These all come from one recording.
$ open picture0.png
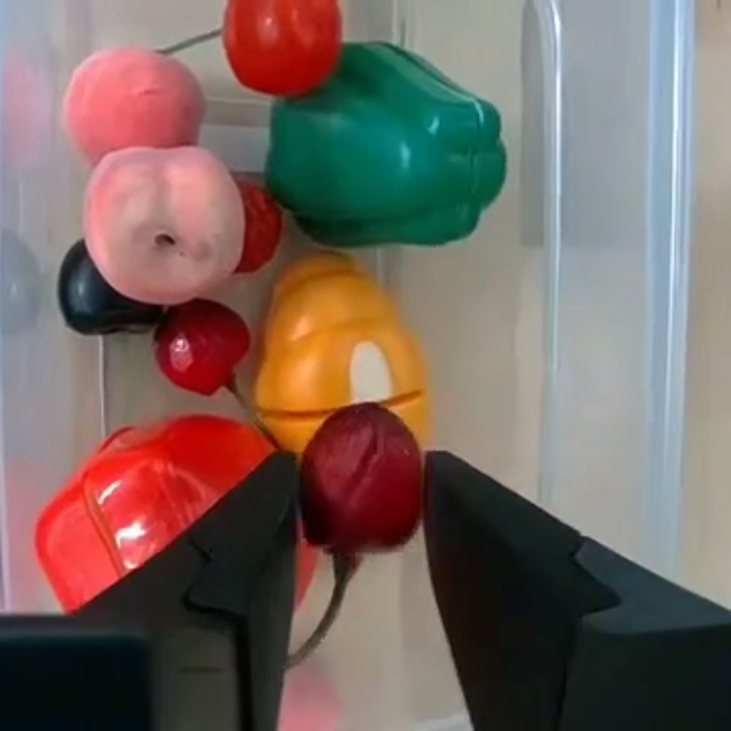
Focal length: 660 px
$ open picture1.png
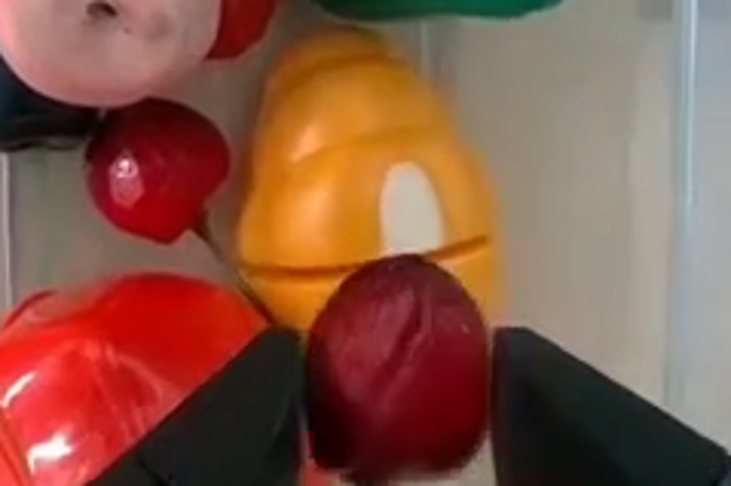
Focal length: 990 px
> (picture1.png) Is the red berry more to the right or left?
left
